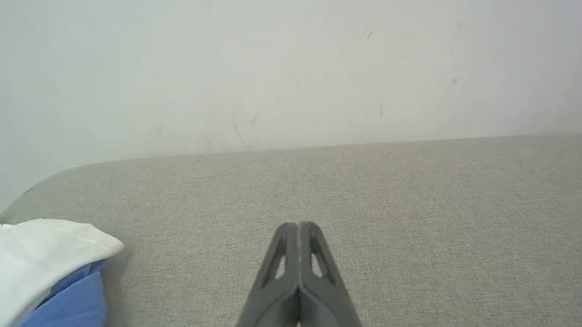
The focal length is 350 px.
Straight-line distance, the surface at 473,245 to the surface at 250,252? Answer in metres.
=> About 0.195 metres, straight-line.
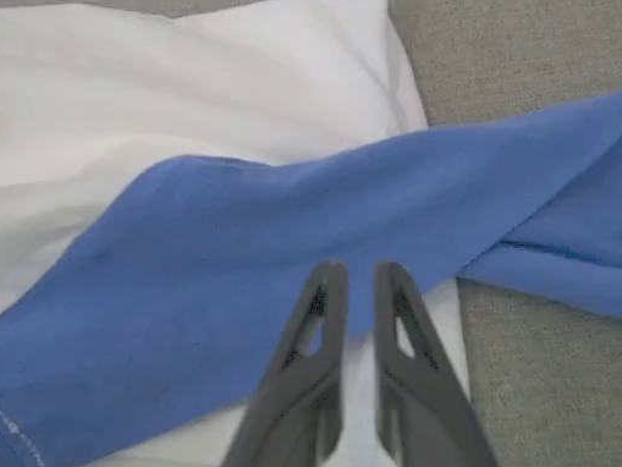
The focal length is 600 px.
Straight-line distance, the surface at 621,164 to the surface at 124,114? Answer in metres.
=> About 0.164 metres, straight-line.
